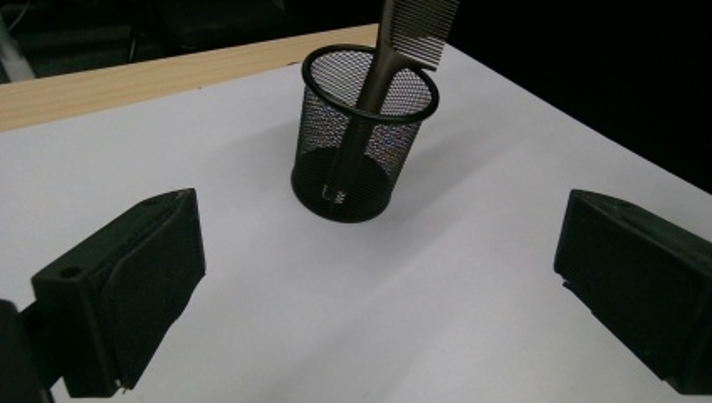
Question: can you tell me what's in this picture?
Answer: a dark comb stands in a black mesh cup on a white surface, with two black gripper fingers reaching in from the sides.

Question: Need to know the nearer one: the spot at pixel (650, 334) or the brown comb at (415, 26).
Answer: The spot at pixel (650, 334)

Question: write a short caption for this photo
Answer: a robot gripper faces a mesh holder with a comb in it.

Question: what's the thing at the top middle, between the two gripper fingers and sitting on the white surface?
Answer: a black mesh pen cup

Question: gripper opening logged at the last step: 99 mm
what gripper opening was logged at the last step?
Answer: 99 mm

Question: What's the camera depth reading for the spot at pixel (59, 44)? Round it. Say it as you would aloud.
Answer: Fifty-four inches

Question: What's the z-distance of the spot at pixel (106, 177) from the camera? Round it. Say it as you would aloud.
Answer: Ten inches

